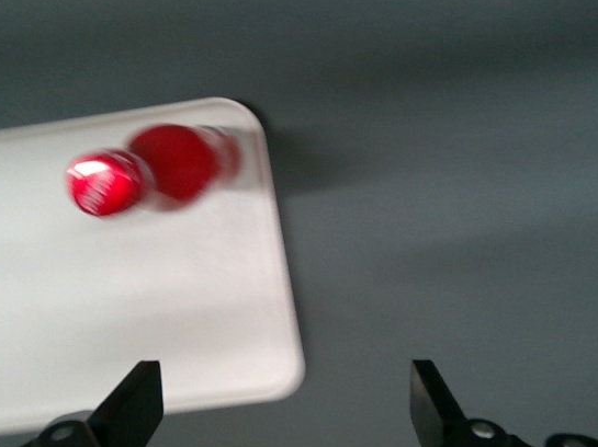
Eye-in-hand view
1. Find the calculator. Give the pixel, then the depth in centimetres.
not visible
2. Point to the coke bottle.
(155,169)
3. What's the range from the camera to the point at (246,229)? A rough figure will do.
~36 centimetres
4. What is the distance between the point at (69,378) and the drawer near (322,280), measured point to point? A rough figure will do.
not in frame
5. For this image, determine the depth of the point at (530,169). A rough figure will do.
~34 centimetres
